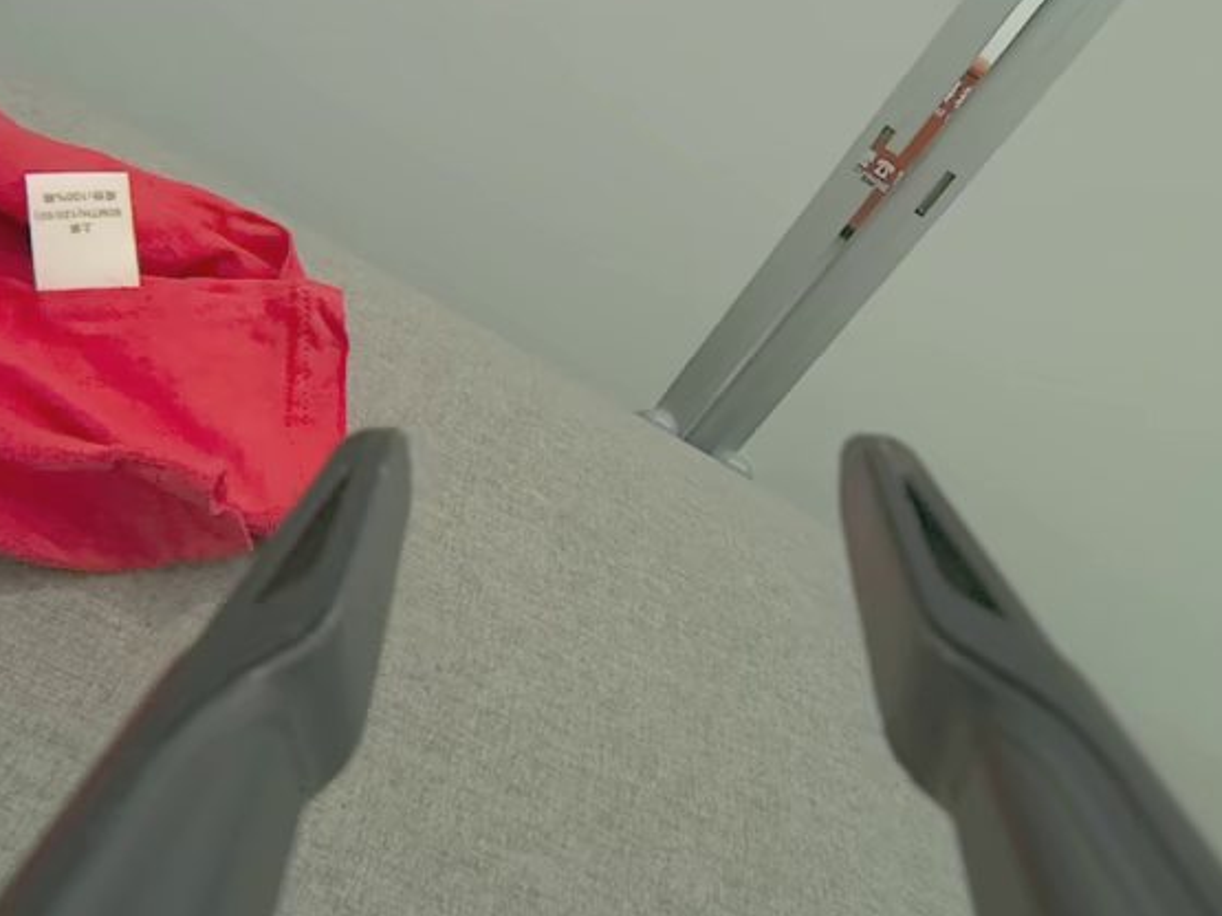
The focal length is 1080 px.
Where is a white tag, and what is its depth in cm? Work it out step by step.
Position in the image: (84, 232)
Edges: (80, 171), (84, 288)
Size in pixels = √((84 − 80)² + (288 − 171)²) = 117 px
True size ≈ 3.1 cm
Depth = focal length × true size / size in pixels = 1080 × 3.1 / 117 = 28.6 cm
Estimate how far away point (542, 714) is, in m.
0.30
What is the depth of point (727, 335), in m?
0.77
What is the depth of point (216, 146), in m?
0.72
